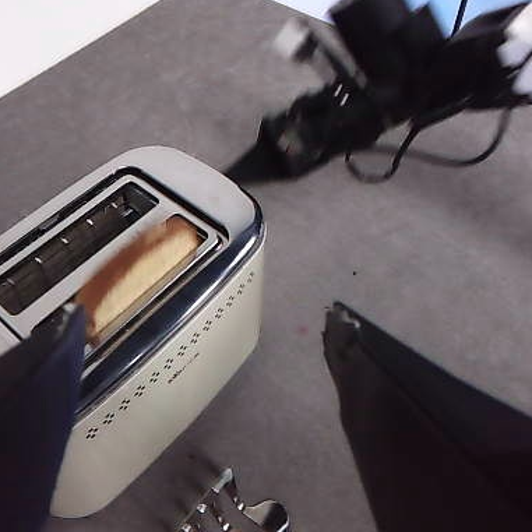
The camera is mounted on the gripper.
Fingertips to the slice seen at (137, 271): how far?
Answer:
Approximately 0.303 m
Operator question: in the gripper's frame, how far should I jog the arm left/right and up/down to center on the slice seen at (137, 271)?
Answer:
Left by 0.048 m; down by 0.123 m
